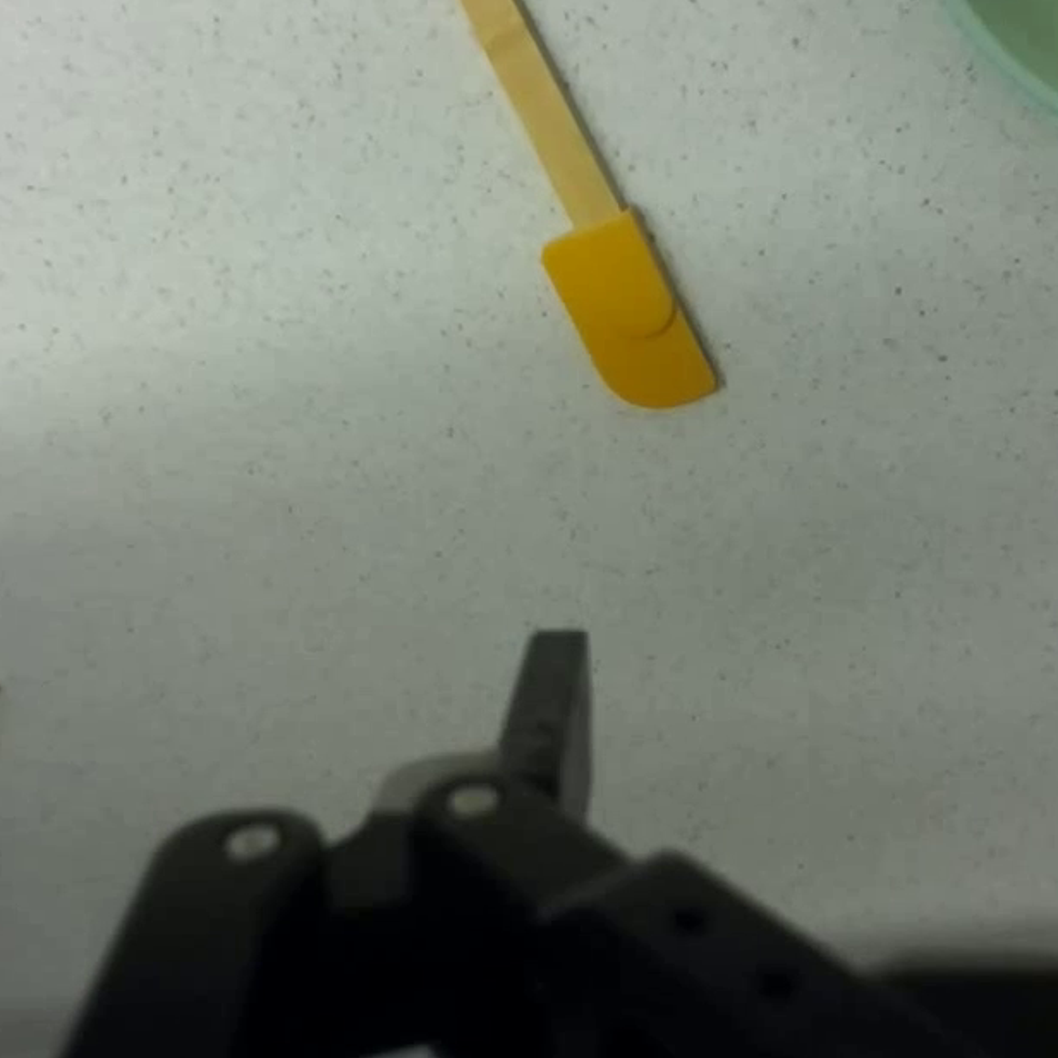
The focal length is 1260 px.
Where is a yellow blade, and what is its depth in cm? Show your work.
Pixel: (601, 265)
Endpoints: (585, 229), (671, 405)
Size in the image = √((671 − 585)² + (405 − 229)²) = 196 px
True size ≈ 6.7 cm
Distance = focal length × true size ÷ size in the image = 1260 × 6.7 ÷ 196 = 43.1 cm
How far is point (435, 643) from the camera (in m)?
0.51
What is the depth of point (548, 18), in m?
0.38
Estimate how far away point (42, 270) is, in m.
0.44
